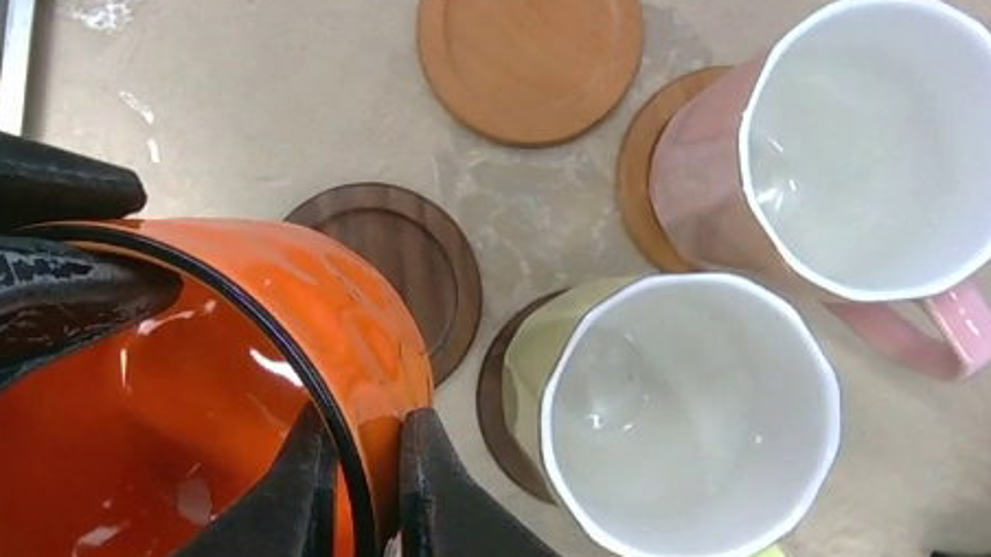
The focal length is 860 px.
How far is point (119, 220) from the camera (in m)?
0.141
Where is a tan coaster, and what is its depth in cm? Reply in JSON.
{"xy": [636, 145], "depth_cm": 34.2}
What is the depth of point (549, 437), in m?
0.233
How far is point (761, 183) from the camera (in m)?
0.345
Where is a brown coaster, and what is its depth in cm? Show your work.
Location: (529, 29)
Opposite edges: (417, 30), (641, 30)
Size in the image = 641 - 417 = 224 px
Real size ≈ 8.9 cm
Depth = focal length · real size / size in the image = 860 · 8.9 / 224 = 34.2 cm
